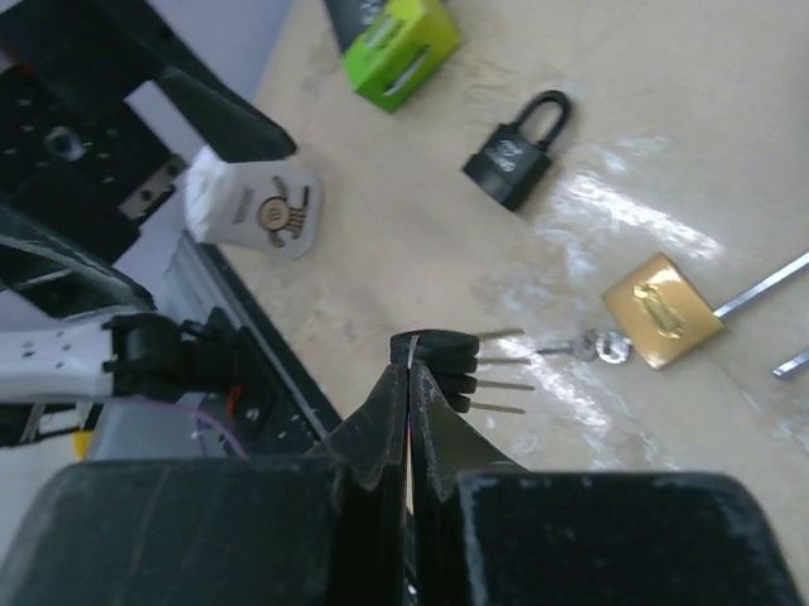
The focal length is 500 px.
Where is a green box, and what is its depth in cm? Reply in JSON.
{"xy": [413, 37], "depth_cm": 42.3}
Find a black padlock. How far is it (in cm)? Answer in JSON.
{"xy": [507, 169], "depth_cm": 36.0}
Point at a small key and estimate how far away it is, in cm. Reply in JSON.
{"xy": [579, 347], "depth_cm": 33.2}
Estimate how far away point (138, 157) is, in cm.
25.7
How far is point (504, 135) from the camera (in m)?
0.367
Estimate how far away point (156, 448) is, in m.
0.746
